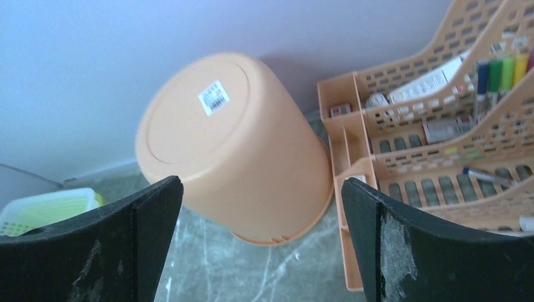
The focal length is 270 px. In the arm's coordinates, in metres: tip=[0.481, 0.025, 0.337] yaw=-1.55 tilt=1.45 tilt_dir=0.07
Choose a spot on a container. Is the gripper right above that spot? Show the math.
Container: at (261, 183)
Going straight down, the gripper lands at: (356, 271)
Offset right in the picture ≈ -0.067 m
Offset up in the picture ≈ 0.072 m
Picture right, in the arm's axes = (cos(yaw), sin(yaw)) = (cos(-1.55), sin(-1.55)) = (0.021, -1.000)
Picture up, in the arm's axes = (-sin(yaw), cos(yaw)) = (1.000, 0.021)
Move = offset right × picture right + offset up × picture up = -0.067 × (0.021, -1.000) + 0.072 × (1.000, 0.021) = (0.071, 0.069) m
Goal = tip + move = (0.481, 0.025) + (0.071, 0.069) = (0.552, 0.094) m
Length of the move = √(0.071² + 0.069²) = 0.099 m
Lined up (within 0.02 m)? 0.099 ≥ 0.02, so no
